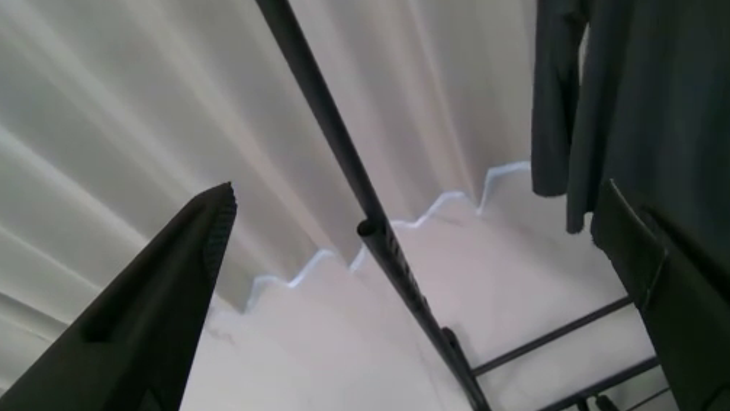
<question>How far does point [128, 140] lie from the point of view of this shot?
[A] 171.8 cm
[B] 98.1 cm
[C] 56.0 cm
[D] 32.0 cm</question>
<answer>B</answer>
<question>I'd like the distance from the camera to point [515, 286].
[A] 359.6 cm
[B] 248.0 cm
[C] 118.0 cm
[D] 171.1 cm</question>
<answer>C</answer>
<question>Pick the farther one: point [44, 92] or point [57, 311].
[A] point [57, 311]
[B] point [44, 92]</question>
<answer>A</answer>
<question>Estimate how far from the lens point [398, 340] is.
[A] 79.8 cm
[B] 271.0 cm
[C] 120.0 cm
[D] 180.3 cm</question>
<answer>C</answer>
<question>Depth to point [23, 244], please.
[A] 102.2 cm
[B] 50.5 cm</question>
<answer>A</answer>
